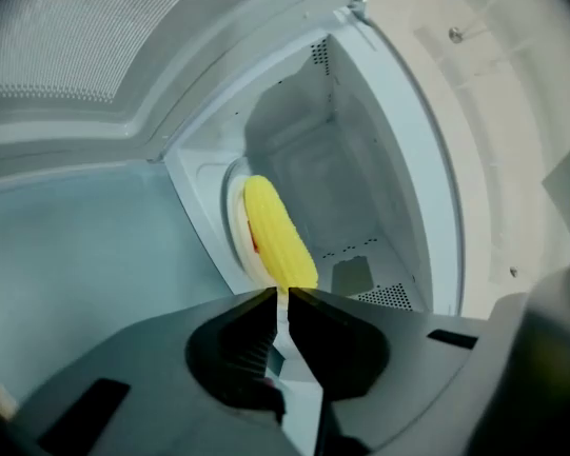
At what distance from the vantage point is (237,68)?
84 mm

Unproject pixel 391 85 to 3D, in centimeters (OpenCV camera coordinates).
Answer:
(7.1, -9.2, 7.0)

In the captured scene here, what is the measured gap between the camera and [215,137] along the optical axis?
0.547ft

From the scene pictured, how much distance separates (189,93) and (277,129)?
20.2cm

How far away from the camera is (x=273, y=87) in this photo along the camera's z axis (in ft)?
0.415

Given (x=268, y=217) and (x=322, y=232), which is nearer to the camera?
(x=268, y=217)

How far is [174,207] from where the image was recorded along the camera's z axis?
0.540 feet

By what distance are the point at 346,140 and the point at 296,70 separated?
0.771 ft

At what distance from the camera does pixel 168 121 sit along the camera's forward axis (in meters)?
0.102

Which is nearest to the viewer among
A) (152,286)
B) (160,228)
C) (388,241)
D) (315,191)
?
(152,286)

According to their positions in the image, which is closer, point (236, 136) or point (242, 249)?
point (242, 249)

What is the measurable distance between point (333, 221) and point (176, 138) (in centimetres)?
34.9

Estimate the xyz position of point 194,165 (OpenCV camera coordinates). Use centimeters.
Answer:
(-10.1, -6.8, 15.5)

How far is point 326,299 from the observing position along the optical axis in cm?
8.5

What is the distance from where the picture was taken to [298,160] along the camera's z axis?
348 millimetres

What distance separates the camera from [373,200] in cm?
32.7

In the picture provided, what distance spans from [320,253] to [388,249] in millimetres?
163

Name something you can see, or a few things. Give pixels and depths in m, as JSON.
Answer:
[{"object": "pale round turntable", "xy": [234, 223], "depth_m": 0.168}]
